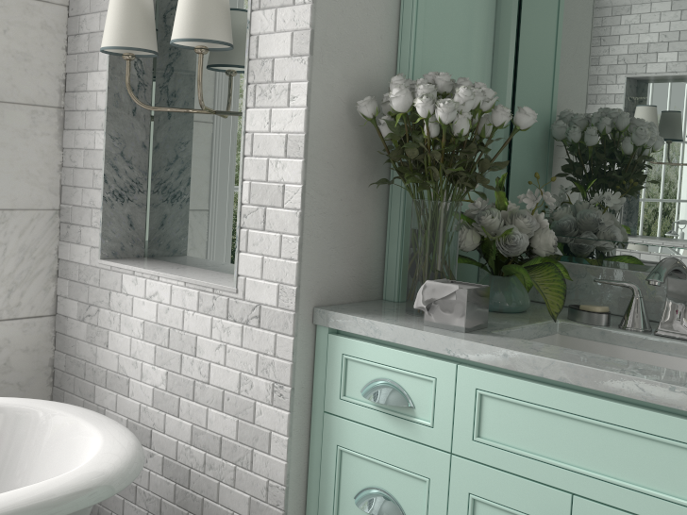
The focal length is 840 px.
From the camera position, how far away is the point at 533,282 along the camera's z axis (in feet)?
7.38

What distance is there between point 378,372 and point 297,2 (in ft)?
3.20

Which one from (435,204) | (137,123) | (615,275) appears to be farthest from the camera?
(137,123)

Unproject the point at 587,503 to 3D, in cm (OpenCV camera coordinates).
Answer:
(50, 50, 177)

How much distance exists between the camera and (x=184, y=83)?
9.05 ft

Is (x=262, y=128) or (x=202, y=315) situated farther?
(x=202, y=315)

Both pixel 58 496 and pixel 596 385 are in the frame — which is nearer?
pixel 596 385

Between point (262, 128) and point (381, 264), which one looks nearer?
point (262, 128)

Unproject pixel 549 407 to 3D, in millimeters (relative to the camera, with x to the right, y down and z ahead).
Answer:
(436, 318, 1823)

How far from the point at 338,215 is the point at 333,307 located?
0.25 meters

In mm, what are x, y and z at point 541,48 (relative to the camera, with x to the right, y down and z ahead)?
(606, -643, 2576)

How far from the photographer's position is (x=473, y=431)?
6.39ft

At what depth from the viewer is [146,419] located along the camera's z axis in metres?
2.65

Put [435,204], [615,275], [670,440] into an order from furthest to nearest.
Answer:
[615,275], [435,204], [670,440]

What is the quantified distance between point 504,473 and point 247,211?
0.95m

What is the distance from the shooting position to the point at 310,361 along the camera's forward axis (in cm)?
227

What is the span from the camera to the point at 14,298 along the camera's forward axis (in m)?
2.88

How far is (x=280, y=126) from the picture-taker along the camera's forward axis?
7.25 ft

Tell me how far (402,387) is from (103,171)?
1.32 m

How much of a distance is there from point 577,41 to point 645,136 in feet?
1.17

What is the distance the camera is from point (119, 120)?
2788 millimetres

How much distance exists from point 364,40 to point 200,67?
1.57ft

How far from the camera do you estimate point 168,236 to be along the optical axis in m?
2.85
